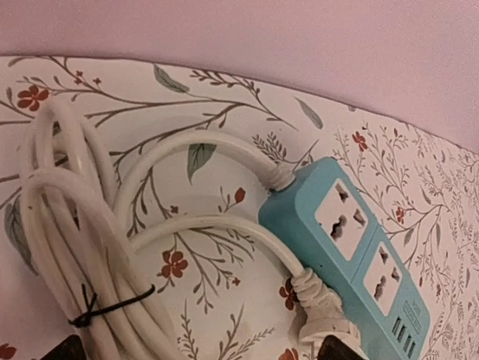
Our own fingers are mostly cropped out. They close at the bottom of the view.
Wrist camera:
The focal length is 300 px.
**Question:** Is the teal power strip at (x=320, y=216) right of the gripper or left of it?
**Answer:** right

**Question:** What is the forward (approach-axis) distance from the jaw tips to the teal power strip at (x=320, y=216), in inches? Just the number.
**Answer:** 2.4

